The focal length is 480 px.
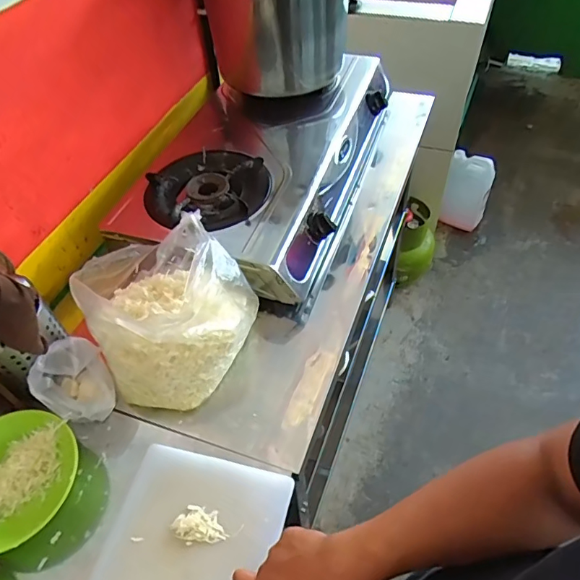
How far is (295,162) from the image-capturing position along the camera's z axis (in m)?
1.049

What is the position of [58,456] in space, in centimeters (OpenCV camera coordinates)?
(-31.2, 22.4, 64.1)

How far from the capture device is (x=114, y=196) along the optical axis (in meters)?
0.919

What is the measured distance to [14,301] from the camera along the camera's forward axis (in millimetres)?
578

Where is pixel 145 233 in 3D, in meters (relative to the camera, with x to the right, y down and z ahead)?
(-0.237, -0.092, 0.785)

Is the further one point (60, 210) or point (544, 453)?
point (60, 210)

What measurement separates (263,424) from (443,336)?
113.3 centimetres

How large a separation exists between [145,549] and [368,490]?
90.2 cm

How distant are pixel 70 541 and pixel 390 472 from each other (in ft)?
3.210

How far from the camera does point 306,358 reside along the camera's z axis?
72.9cm

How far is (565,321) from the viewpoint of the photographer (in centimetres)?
162.7

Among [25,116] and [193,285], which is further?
[25,116]

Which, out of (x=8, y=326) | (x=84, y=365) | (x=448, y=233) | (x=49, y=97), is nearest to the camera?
(x=8, y=326)

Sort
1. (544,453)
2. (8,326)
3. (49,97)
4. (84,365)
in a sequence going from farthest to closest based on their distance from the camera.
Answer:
(49,97) → (84,365) → (8,326) → (544,453)

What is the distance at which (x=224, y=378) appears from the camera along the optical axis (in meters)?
0.737

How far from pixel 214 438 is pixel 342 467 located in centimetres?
81.7

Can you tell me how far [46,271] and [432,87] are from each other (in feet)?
4.468

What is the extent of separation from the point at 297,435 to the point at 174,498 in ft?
0.587

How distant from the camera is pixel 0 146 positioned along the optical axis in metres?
0.687

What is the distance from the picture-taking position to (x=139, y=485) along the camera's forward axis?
2.025ft

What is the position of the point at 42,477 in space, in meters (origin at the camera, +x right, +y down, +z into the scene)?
(-0.326, 0.247, 0.629)

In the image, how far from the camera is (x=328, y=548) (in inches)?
17.65

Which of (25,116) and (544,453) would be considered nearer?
(544,453)
